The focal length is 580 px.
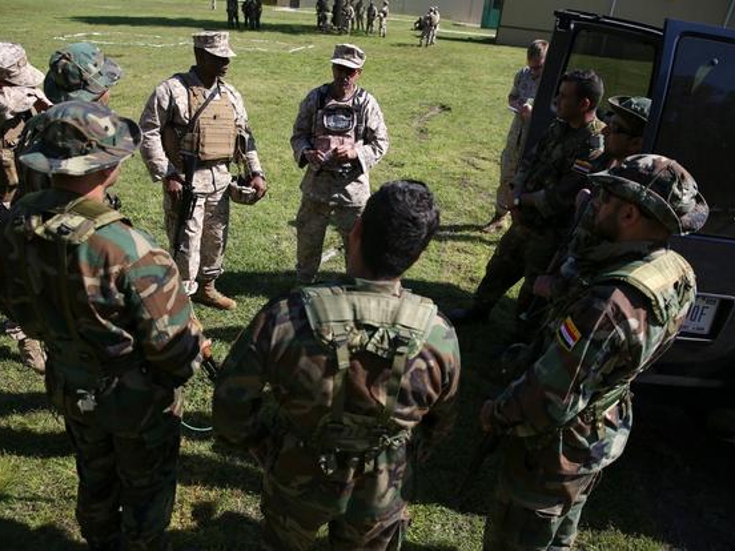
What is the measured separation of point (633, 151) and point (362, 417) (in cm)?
245

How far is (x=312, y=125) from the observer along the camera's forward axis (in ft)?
14.8

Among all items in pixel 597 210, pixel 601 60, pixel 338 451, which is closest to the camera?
pixel 338 451

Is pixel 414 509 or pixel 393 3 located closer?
pixel 414 509

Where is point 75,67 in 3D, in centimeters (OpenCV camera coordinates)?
(-163, -116, 317)

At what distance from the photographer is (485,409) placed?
7.69 feet

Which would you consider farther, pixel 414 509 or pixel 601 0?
pixel 601 0

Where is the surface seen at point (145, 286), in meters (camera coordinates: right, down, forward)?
(-0.80, 0.04, 2.07)

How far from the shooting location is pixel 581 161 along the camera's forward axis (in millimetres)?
3846

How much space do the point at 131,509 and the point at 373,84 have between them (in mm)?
13825

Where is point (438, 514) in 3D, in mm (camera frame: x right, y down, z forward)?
(394, 1327, 3209)

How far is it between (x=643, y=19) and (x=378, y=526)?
2710 centimetres

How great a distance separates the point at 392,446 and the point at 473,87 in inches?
595

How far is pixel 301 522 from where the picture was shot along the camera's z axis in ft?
6.76

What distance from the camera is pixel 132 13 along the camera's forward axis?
1053 inches

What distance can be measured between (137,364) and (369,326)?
109cm

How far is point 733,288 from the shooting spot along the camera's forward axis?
301 cm

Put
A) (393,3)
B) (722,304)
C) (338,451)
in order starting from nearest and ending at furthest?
(338,451), (722,304), (393,3)

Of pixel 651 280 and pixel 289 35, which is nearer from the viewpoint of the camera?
pixel 651 280

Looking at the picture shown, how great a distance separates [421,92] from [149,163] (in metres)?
11.3

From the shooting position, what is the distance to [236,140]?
14.6 ft

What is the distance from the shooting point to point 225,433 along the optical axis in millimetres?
2017

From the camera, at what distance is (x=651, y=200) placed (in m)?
1.99
